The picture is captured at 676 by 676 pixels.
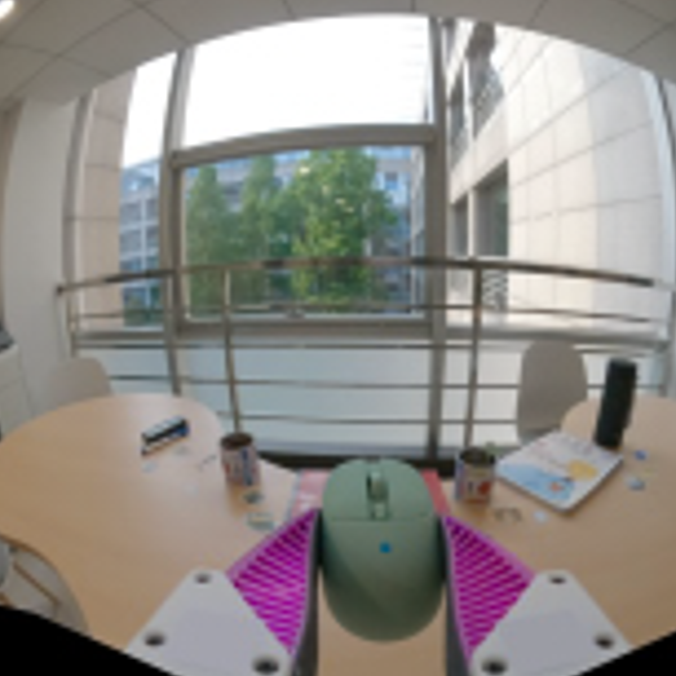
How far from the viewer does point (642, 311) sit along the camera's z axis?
1772 millimetres

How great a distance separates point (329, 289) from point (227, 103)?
1.282 metres

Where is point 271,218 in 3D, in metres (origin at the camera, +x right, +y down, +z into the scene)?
(-0.367, -0.651, 2.021)

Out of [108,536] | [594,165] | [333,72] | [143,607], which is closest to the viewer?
[143,607]

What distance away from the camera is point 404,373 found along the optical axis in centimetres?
202.2

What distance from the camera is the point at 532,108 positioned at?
2069mm

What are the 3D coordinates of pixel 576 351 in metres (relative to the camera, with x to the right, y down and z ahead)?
(1.032, 0.038, 1.456)

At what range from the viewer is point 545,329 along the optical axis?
6.257ft

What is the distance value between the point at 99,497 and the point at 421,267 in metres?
1.712

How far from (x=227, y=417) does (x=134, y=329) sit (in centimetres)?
85.8

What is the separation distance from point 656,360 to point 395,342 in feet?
5.576

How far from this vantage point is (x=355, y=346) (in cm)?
202.6

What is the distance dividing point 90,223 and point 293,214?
5.028 ft

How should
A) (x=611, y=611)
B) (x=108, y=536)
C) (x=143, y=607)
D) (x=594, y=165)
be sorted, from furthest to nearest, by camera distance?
(x=594, y=165), (x=108, y=536), (x=143, y=607), (x=611, y=611)

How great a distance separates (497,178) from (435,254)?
2.762 ft

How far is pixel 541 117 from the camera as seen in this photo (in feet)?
6.809

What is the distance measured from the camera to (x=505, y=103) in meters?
2.088

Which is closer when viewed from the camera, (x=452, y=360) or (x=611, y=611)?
(x=611, y=611)

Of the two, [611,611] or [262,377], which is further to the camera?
[262,377]

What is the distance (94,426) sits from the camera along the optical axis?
960 millimetres

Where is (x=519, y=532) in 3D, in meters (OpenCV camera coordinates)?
(0.286, 0.308, 0.512)

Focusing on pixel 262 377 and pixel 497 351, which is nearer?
pixel 497 351

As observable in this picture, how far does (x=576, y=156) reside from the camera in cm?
208.1
